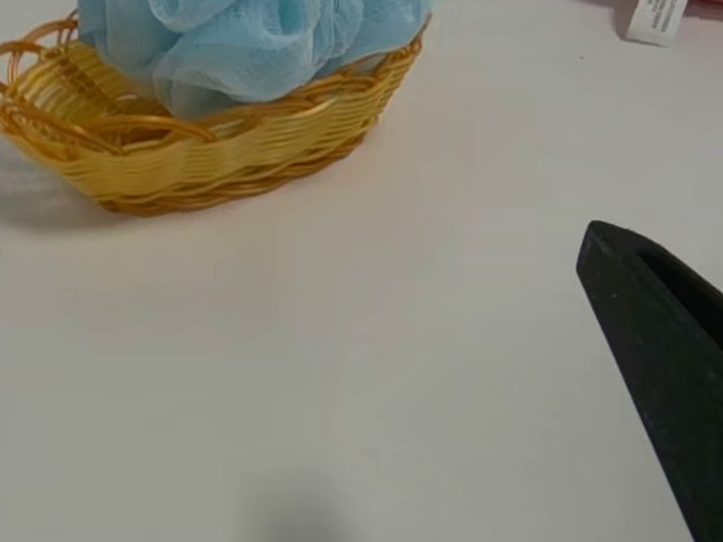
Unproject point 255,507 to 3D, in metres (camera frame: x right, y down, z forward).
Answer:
(-0.029, 0.063, 0.213)

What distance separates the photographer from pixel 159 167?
0.279 meters

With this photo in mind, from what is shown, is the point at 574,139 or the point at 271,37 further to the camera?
the point at 574,139

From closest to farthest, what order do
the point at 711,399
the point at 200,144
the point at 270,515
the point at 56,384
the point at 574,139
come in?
the point at 711,399 < the point at 270,515 < the point at 56,384 < the point at 200,144 < the point at 574,139

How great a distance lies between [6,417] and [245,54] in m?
0.135

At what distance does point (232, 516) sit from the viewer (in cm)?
21.1

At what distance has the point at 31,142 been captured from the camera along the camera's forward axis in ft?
0.899

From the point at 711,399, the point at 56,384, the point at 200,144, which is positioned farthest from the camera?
the point at 200,144

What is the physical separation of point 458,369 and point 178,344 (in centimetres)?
8.8

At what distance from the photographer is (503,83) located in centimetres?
38.2

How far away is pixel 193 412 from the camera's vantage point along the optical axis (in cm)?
23.7

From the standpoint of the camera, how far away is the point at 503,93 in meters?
0.374

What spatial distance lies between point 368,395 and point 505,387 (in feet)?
0.131

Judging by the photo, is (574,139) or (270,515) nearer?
(270,515)

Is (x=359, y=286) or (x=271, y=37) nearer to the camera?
(x=271, y=37)

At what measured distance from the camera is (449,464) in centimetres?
22.5

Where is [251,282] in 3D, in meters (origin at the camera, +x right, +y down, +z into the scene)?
(-0.039, 0.004, 0.280)

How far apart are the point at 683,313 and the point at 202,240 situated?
21.4cm

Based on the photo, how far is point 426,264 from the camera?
0.944ft

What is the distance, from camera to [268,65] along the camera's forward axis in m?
0.252

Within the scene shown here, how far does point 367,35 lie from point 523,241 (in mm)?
91

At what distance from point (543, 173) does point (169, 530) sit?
20.1cm

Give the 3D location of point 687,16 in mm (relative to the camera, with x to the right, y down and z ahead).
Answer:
(158, -126, 426)
